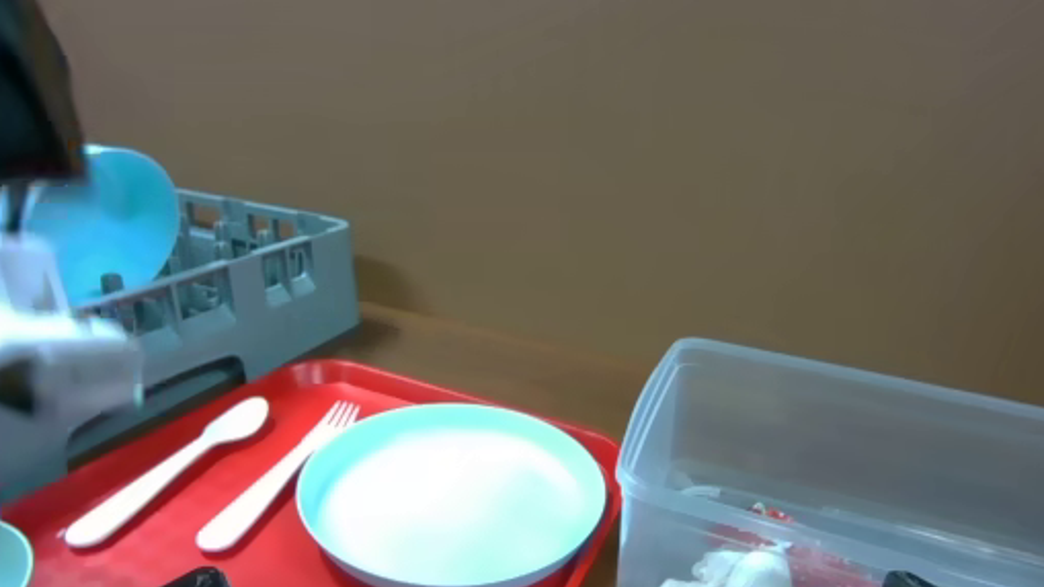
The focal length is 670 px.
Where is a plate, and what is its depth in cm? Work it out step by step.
Location: (452, 493)
Opposite edges: (298, 502), (604, 502)
Size in the image = 604 - 298 = 306 px
Actual size ≈ 17.7 cm
Depth = focal length × actual size / size in the image = 670 × 17.7 / 306 = 38.8 cm
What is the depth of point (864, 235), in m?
0.521
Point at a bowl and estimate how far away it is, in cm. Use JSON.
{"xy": [7, 555], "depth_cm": 28.7}
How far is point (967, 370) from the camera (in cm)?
53.2
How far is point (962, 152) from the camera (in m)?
0.476
